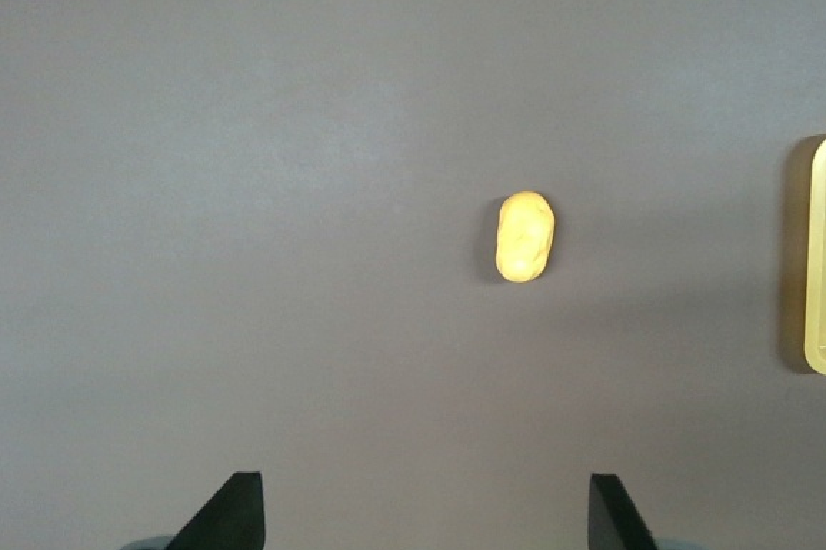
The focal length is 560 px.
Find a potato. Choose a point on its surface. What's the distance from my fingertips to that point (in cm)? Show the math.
Where the fingertips would meet: at (427, 511), depth: about 16.4 cm
Potato: at (525, 236), depth: about 55.0 cm
Forward = object depth - fingertip depth = 55.0 - 16.4 = 38.6 cm
Right of the fingertips: about 7.3 cm
Down from the fingertips: about -12.7 cm
Straight-line distance = sqrt(forward^2 + right^2 + down^2) = sqrt(38.6^2 + 7.3^2 + (-12.7)^2) = 41.3 cm
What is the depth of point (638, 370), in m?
0.630
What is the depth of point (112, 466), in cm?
68.4
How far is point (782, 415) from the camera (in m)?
0.631
